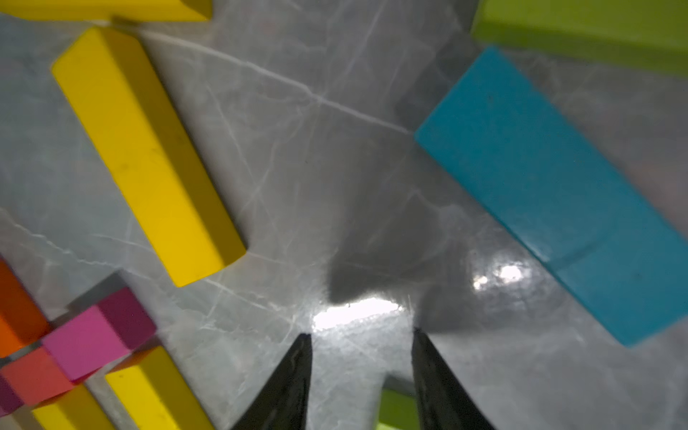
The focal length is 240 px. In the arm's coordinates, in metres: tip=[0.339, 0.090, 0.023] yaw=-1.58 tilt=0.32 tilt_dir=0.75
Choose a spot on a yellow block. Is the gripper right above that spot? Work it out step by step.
Yellow block: pixel (104, 72)
Spot straight below the gripper: (360, 324)
Offset right in the image: about -0.092 m
Offset up in the image: about 0.095 m
Image right, in the arm's axes = (cos(yaw), sin(yaw)) = (cos(-1.58), sin(-1.58)) = (-0.009, -1.000)
Image up, in the arm's axes = (-sin(yaw), cos(yaw)) = (1.000, -0.009)
Move = offset right * image right + offset up * image up = -0.092 * (-0.009, -1.000) + 0.095 * (1.000, -0.009) = (0.096, 0.091) m
New position = tip + move = (0.339, 0.090) + (0.096, 0.091) = (0.435, 0.181) m
Distance to move = sqrt(0.096^2 + 0.091^2) = 0.132 m
Lined up (within 0.02 m)? 0.132 >= 0.02, so no
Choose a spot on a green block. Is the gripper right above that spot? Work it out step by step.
Green block: pixel (634, 33)
Spot straight below the gripper: (360, 324)
Offset right in the image: about 0.067 m
Offset up in the image: about 0.098 m
Image right, in the arm's axes = (cos(yaw), sin(yaw)) = (cos(-1.58), sin(-1.58)) = (-0.009, -1.000)
Image up, in the arm's axes = (-sin(yaw), cos(yaw)) = (1.000, -0.009)
Move = offset right * image right + offset up * image up = 0.067 * (-0.009, -1.000) + 0.098 * (1.000, -0.009) = (0.097, -0.068) m
New position = tip + move = (0.339, 0.090) + (0.097, -0.068) = (0.436, 0.022) m
Distance to move = sqrt(0.097^2 + (-0.068)^2) = 0.118 m
Lined up (within 0.02 m)? 0.118 >= 0.02, so no
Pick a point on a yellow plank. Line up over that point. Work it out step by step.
Yellow plank: pixel (72, 411)
Spot straight below the gripper: (360, 324)
Offset right in the image: about -0.186 m
Offset up in the image: about -0.085 m
Image right, in the arm's axes = (cos(yaw), sin(yaw)) = (cos(-1.58), sin(-1.58)) = (-0.009, -1.000)
Image up, in the arm's axes = (-sin(yaw), cos(yaw)) = (1.000, -0.009)
Move = offset right * image right + offset up * image up = -0.186 * (-0.009, -1.000) + (-0.085) * (1.000, -0.009) = (-0.083, 0.187) m
New position = tip + move = (0.339, 0.090) + (-0.083, 0.187) = (0.256, 0.277) m
Distance to move = sqrt((-0.083)^2 + 0.187^2) = 0.205 m
Already lined up (within 0.02 m)? 0.205 >= 0.02, so no
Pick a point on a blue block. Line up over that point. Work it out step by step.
Blue block: pixel (495, 133)
Spot straight below the gripper: (360, 324)
Offset right in the image: about 0.040 m
Offset up in the image: about 0.076 m
Image right, in the arm's axes = (cos(yaw), sin(yaw)) = (cos(-1.58), sin(-1.58)) = (-0.009, -1.000)
Image up, in the arm's axes = (-sin(yaw), cos(yaw)) = (1.000, -0.009)
Move = offset right * image right + offset up * image up = 0.040 * (-0.009, -1.000) + 0.076 * (1.000, -0.009) = (0.076, -0.041) m
New position = tip + move = (0.339, 0.090) + (0.076, -0.041) = (0.415, 0.049) m
Distance to move = sqrt(0.076^2 + (-0.041)^2) = 0.086 m
Already lined up (within 0.02 m)? 0.086 >= 0.02, so no
